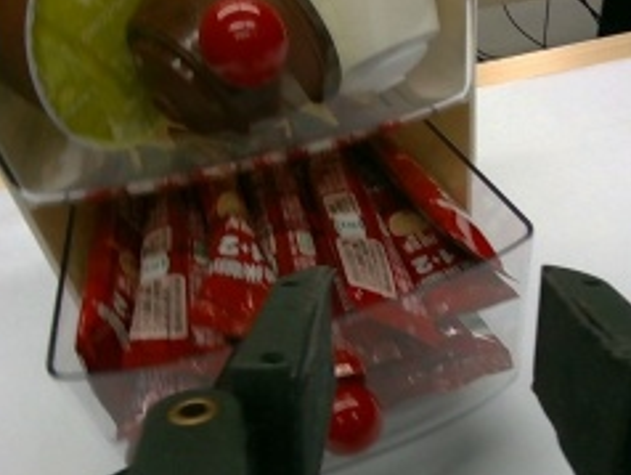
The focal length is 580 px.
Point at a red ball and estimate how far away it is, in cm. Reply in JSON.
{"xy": [242, 35], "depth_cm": 11.0}
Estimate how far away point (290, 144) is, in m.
0.145
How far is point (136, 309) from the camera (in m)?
0.161
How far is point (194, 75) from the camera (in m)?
0.128
